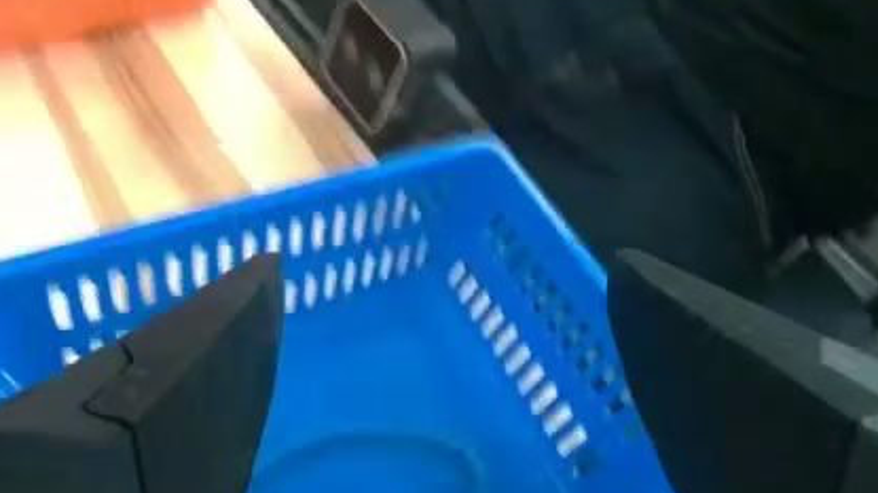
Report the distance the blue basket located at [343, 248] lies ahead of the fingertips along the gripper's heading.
92 mm

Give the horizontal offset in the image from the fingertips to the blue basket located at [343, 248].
25 mm left

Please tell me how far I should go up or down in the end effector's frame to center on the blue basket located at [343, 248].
43 mm down

